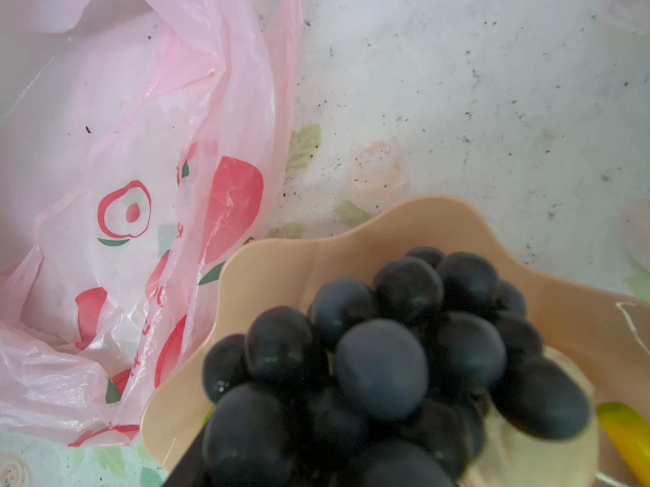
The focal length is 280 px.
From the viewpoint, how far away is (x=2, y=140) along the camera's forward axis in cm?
24.5

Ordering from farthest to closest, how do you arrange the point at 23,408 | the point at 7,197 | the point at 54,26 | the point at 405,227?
1. the point at 7,197
2. the point at 54,26
3. the point at 23,408
4. the point at 405,227

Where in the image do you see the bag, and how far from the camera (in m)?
(79,188), 0.228 m

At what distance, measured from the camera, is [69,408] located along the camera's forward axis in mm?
169

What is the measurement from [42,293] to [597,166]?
1.410 feet

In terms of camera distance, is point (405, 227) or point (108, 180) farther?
point (108, 180)

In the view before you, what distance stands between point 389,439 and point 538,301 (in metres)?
0.11

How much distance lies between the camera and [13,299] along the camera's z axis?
0.729ft

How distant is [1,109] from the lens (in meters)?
0.25

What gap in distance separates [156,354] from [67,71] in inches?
10.89

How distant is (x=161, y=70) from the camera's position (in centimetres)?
23.1

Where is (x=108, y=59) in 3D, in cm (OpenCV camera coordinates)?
(-19.9, -15.8, 23.9)

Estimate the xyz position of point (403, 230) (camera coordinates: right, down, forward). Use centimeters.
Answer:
(3.7, -0.5, 13.9)

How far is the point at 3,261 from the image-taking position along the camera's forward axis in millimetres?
230

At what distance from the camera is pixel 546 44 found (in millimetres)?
201

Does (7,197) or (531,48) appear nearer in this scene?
(531,48)

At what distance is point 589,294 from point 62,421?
307 millimetres

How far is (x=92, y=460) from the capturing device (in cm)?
20.1
